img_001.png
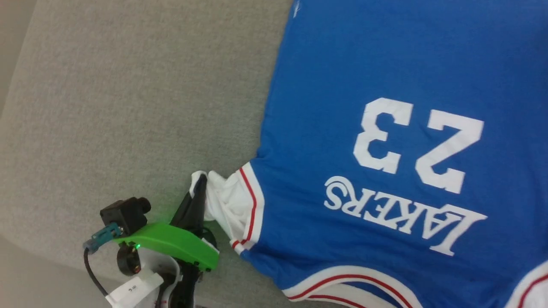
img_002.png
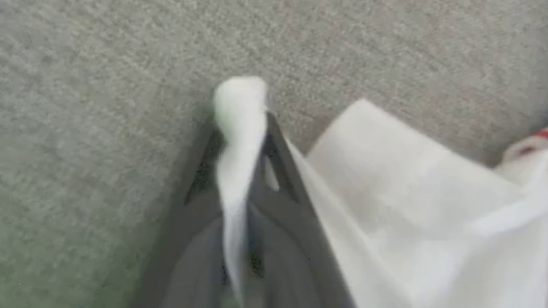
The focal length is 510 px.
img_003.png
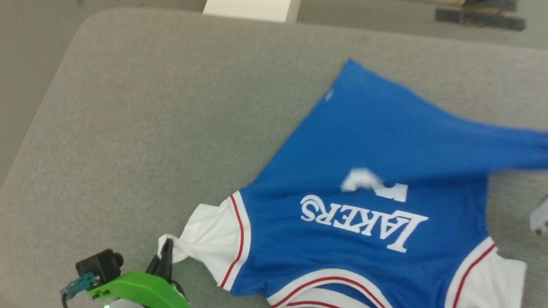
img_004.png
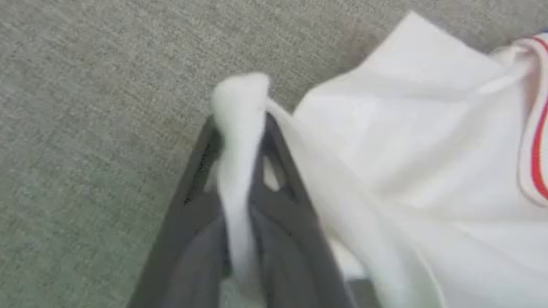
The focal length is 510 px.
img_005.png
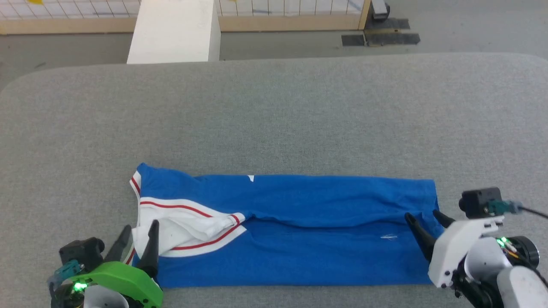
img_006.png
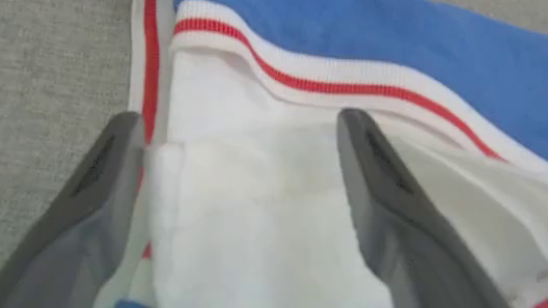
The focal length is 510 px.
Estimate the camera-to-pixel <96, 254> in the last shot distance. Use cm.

7.9

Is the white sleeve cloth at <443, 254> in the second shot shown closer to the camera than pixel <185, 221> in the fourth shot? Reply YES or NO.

NO

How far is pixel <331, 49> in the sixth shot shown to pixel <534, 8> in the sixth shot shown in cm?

12.5

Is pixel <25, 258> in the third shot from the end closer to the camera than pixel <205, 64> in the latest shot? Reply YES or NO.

YES

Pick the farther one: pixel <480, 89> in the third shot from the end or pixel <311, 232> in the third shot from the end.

pixel <480, 89> in the third shot from the end

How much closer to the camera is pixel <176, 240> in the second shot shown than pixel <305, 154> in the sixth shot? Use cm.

6.2

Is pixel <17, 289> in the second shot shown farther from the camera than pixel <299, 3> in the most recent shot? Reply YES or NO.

NO

